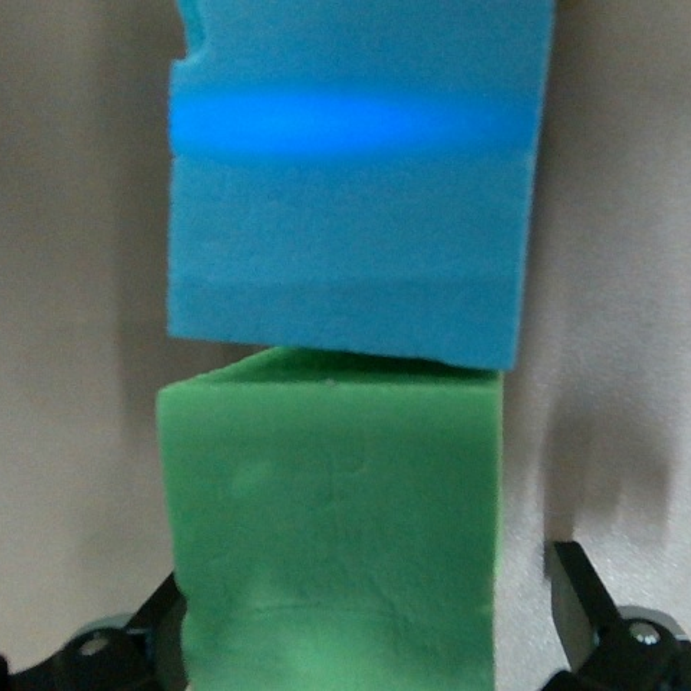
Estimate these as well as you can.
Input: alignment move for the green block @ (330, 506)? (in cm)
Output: 0.6 centimetres left; 4.1 centimetres up
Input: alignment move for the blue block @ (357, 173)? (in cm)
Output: 0.1 centimetres left; 9.6 centimetres up
